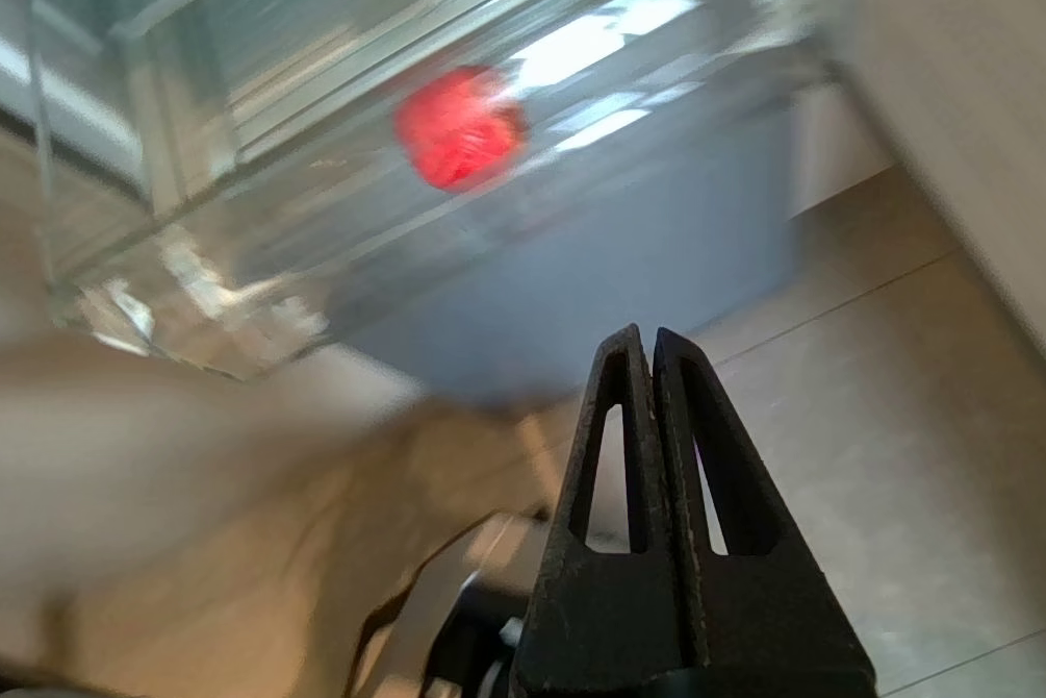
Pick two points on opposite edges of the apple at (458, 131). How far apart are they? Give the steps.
Physical size ≈ 7.6 cm
Edges: (408, 158), (517, 101)
Size in the image = √((517 - 408)² + (158 - 101)²) = 123 px
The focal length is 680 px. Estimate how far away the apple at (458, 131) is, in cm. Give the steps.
Depth = focal length · physical size / size in the image = 680 · 7.6 / 123 = 42.0 cm
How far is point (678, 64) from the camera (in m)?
0.443
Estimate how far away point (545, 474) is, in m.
1.292
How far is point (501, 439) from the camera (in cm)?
133.2
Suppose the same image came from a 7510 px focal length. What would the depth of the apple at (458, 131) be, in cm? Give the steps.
Depth = focal length · physical size / size in the image = 7510 · 7.6 / 123 = 464.0 cm
